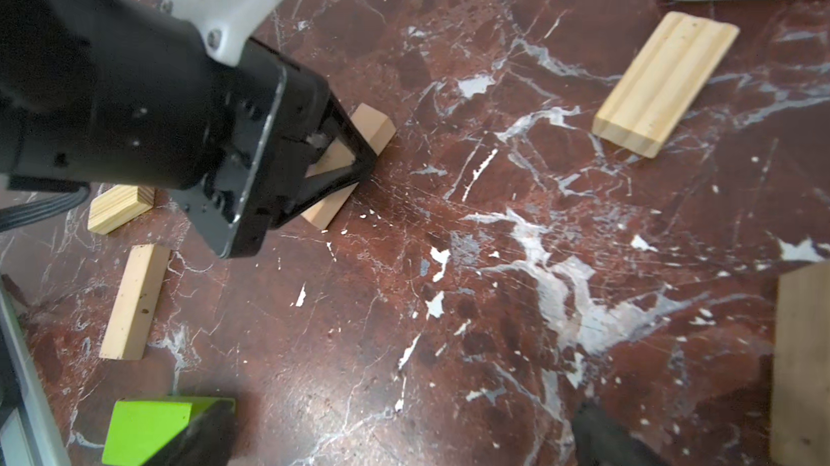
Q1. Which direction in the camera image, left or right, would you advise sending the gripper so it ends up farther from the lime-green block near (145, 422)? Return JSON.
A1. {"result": "right"}

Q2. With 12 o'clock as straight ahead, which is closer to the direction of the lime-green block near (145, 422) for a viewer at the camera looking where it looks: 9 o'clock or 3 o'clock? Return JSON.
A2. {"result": "9 o'clock"}

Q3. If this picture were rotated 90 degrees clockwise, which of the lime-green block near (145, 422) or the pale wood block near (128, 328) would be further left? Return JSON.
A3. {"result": "the lime-green block"}

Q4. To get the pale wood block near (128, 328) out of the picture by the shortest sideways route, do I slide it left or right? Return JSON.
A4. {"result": "left"}

